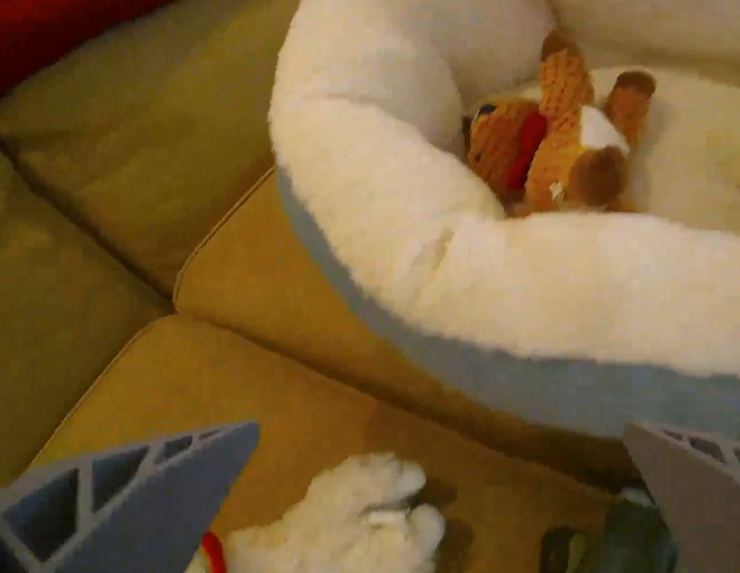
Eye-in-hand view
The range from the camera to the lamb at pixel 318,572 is 11.3 in.
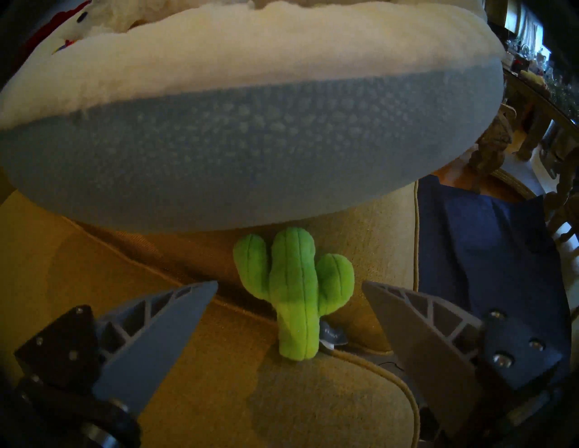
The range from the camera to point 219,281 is 8.3 in.
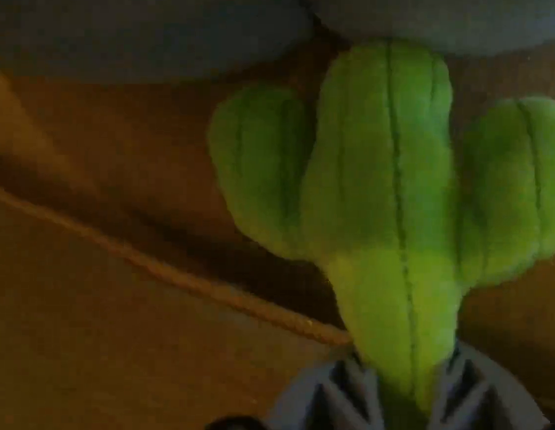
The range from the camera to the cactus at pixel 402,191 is 4.1 in.
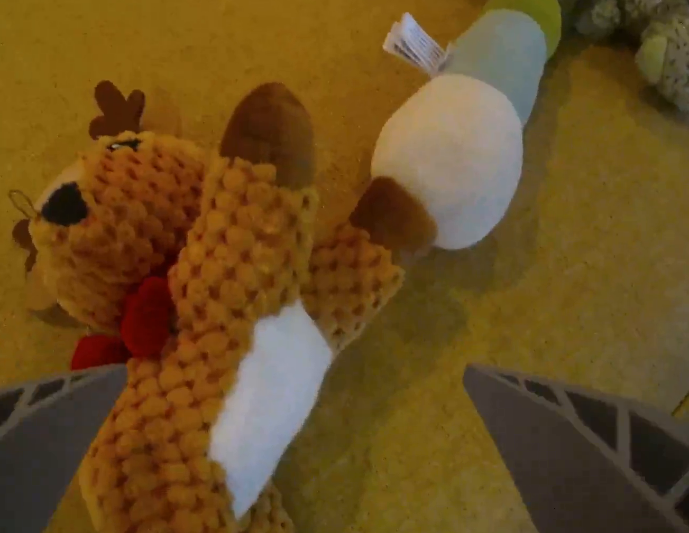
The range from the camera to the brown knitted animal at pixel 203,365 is 5.2 in.
